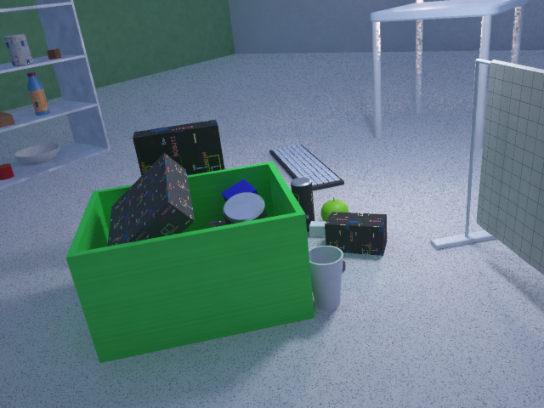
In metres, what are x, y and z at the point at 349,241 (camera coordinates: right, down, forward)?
(0.179, 0.087, 1.116)

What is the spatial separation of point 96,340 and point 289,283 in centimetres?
35.5

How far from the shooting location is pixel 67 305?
3.466ft

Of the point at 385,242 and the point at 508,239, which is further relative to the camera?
the point at 385,242

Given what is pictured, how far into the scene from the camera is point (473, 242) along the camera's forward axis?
111.2 cm

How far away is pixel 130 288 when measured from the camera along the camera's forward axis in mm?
828

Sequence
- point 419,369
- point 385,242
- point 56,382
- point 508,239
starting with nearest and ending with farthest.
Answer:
point 419,369 → point 56,382 → point 508,239 → point 385,242

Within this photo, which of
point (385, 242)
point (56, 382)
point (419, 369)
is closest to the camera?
point (419, 369)

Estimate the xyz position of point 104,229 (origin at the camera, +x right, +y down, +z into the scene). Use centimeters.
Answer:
(-35.9, 5.5, 104.0)

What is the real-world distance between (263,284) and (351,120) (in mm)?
1460

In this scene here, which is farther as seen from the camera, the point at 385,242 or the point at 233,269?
the point at 385,242

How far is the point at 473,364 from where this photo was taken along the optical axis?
776 millimetres

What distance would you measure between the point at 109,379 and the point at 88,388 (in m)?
0.035

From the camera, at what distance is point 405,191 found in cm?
141.3

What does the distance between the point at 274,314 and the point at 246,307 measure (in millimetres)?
57

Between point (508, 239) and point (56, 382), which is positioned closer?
point (56, 382)

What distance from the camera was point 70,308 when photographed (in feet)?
3.422

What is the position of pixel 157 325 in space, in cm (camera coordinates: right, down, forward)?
(-20.4, 21.8, 86.7)

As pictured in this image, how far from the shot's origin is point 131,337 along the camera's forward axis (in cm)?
86.5

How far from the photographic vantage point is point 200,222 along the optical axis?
1.118 meters

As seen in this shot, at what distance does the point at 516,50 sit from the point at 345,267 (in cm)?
128.6

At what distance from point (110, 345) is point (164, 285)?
15.3cm

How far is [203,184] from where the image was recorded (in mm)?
1084
